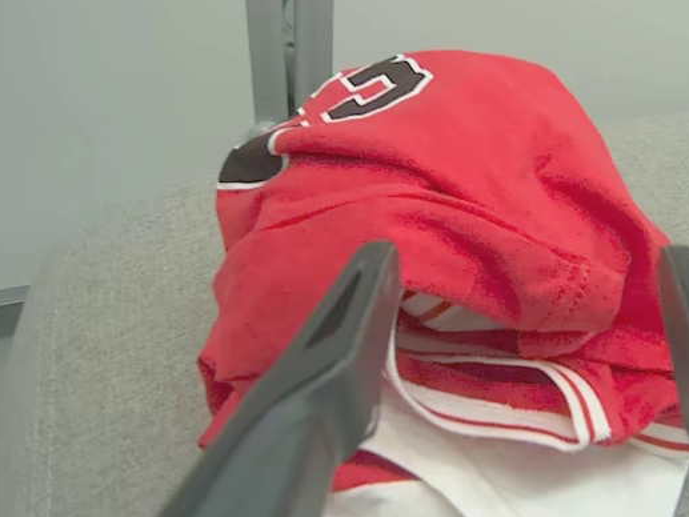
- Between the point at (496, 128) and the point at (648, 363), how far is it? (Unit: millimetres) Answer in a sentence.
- A straight line from the point at (648, 363) to the point at (496, 128) would be 89 millimetres long.
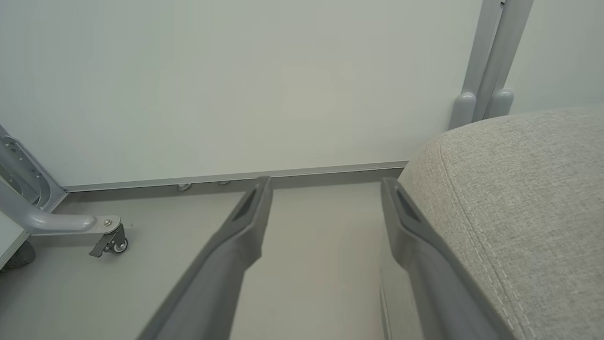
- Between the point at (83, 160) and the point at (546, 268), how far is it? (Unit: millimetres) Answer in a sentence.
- A straight line from the point at (546, 268) to the point at (83, 160) would be 815 millimetres long.
